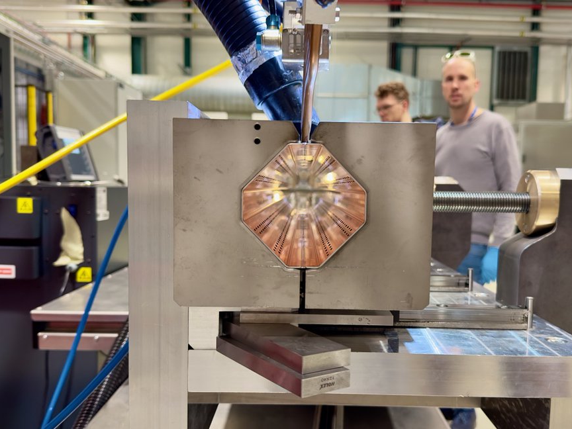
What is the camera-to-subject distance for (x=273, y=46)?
1.45ft

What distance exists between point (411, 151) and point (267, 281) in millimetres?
192

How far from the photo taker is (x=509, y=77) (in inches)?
202

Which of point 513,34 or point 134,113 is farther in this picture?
point 513,34

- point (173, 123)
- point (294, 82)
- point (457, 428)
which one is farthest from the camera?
point (457, 428)

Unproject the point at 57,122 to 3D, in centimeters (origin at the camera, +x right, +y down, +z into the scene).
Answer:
(-142, -57, 294)

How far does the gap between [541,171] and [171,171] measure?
56 cm

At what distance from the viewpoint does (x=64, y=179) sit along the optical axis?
1597 millimetres

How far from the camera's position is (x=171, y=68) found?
561cm

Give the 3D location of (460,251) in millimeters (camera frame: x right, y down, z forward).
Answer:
(451, 95, 1163)

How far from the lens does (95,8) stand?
439 cm

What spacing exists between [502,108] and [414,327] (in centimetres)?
541

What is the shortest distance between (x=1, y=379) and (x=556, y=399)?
1565 mm

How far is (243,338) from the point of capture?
476mm

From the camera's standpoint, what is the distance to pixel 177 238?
462mm

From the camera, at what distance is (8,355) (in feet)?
4.79

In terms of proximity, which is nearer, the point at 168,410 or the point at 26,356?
the point at 168,410

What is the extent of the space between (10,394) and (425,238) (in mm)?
1538

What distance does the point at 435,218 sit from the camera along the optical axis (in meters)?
1.16

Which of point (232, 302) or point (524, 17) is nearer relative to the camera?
point (232, 302)

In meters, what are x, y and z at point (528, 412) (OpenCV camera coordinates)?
(0.31, 0.25, 0.56)

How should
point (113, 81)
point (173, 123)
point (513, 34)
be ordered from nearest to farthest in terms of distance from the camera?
point (173, 123)
point (113, 81)
point (513, 34)

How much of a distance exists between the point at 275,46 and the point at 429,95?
184 inches
